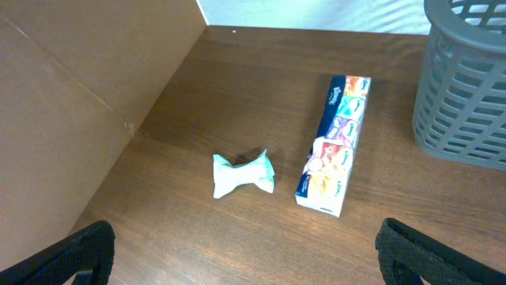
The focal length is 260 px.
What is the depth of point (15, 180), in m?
0.451
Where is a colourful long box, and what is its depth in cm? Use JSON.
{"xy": [320, 193], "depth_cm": 40.5}
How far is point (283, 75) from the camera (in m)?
0.628
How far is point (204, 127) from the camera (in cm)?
61.1
